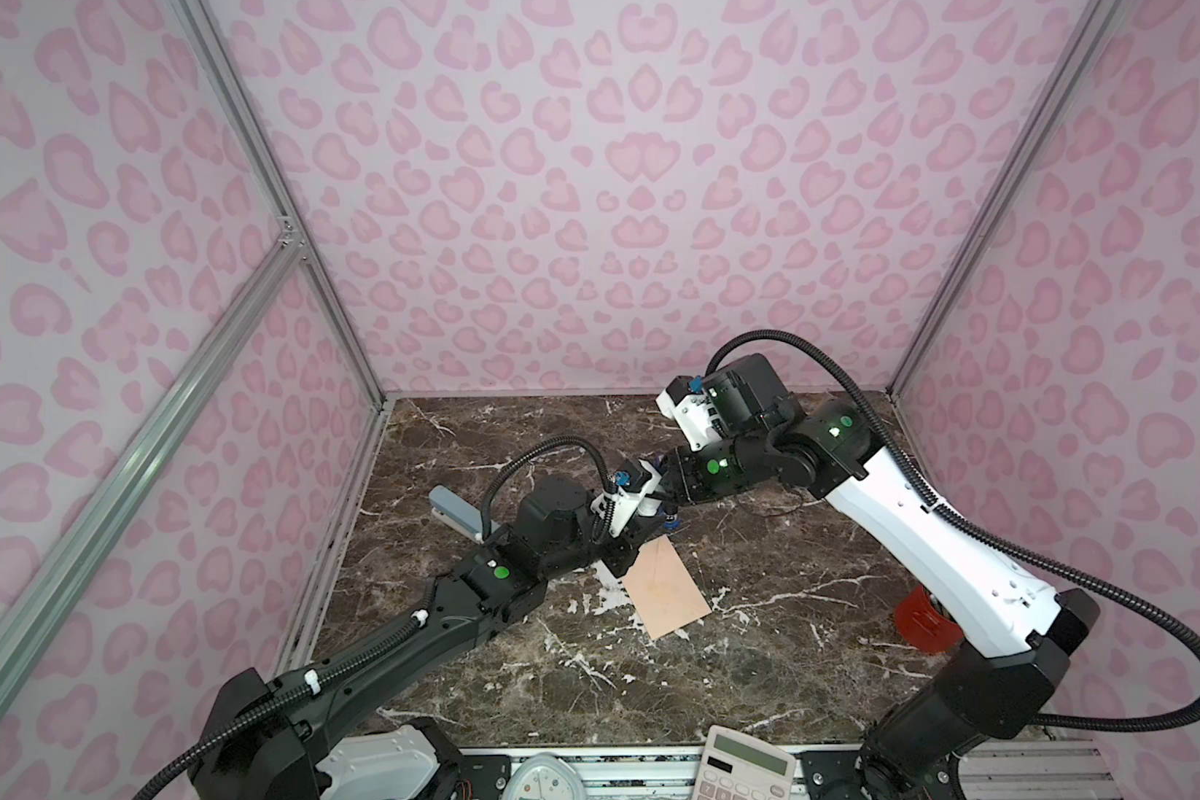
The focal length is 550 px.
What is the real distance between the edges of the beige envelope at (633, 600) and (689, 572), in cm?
10.8
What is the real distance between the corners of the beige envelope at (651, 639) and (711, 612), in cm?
11.0
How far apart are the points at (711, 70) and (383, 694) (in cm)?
89.8
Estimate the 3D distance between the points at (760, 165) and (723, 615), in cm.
74.9
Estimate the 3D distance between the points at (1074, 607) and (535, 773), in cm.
63.6
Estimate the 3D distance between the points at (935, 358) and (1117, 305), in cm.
39.6
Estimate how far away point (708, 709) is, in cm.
81.1
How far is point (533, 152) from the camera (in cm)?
88.6
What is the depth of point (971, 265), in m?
0.994
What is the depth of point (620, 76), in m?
0.808
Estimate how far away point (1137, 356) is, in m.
0.715
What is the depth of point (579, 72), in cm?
80.2
